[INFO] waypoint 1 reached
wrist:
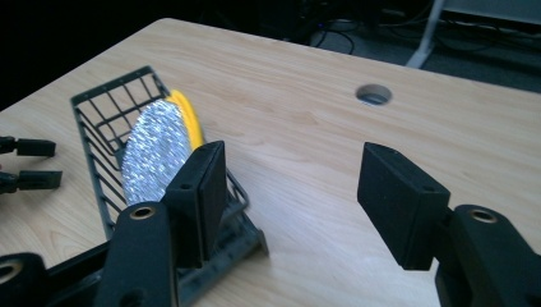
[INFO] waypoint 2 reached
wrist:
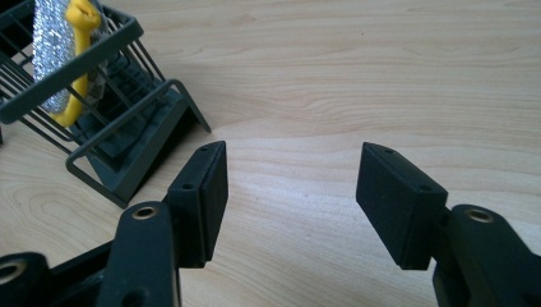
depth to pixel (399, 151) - 18.1 cm
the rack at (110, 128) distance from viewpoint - 17.6 cm
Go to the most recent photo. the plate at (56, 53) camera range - 19.3 cm
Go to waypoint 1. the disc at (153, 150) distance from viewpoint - 22.2 cm
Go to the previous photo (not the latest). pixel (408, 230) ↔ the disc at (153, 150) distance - 19.9 cm
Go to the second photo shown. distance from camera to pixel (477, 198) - 15.1 cm
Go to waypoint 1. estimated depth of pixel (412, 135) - 33.4 cm
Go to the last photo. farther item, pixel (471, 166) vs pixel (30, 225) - pixel (30, 225)
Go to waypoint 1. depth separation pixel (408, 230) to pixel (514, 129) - 24.8 cm
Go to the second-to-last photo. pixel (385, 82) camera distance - 40.5 cm
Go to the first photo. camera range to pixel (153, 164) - 21.9 cm
